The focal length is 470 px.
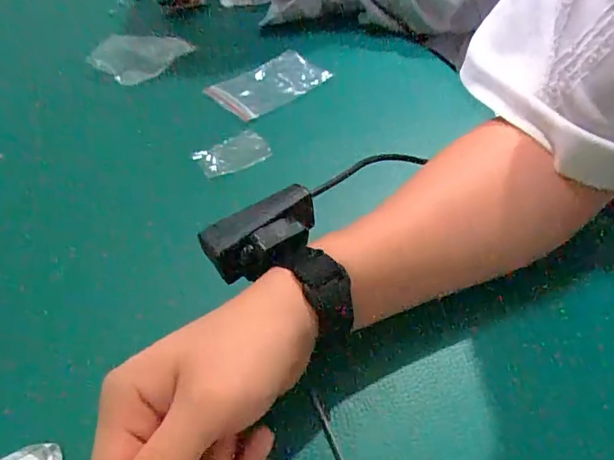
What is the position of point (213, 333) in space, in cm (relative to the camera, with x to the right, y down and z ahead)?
(-4.4, 4.8, 21.9)

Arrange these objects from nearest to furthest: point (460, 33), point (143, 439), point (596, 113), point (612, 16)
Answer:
point (143, 439), point (612, 16), point (596, 113), point (460, 33)

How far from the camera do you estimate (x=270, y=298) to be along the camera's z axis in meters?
0.24

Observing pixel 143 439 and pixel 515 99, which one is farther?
pixel 515 99

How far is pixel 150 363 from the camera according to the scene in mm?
207

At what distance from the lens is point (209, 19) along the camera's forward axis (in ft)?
2.08

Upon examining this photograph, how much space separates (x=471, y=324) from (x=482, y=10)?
0.48m

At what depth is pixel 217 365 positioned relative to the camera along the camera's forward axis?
199 mm

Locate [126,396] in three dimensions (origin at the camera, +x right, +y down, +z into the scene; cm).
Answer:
(-7.7, 7.1, 20.1)

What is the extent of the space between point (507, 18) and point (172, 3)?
0.44 meters

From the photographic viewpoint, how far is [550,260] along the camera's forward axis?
31.8 cm

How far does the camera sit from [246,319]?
225mm

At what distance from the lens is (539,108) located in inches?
12.06

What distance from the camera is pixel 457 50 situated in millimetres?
645

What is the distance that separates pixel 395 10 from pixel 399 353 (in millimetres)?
412

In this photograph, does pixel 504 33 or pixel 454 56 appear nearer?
pixel 504 33

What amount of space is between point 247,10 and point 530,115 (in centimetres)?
43.5

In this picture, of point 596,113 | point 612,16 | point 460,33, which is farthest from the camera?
point 460,33

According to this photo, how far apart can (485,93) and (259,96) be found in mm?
231

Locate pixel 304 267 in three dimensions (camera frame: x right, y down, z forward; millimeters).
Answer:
(-1, 20, 255)

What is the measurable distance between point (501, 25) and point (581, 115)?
0.10 m

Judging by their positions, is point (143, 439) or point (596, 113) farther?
point (596, 113)

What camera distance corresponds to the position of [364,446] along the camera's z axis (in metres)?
0.27
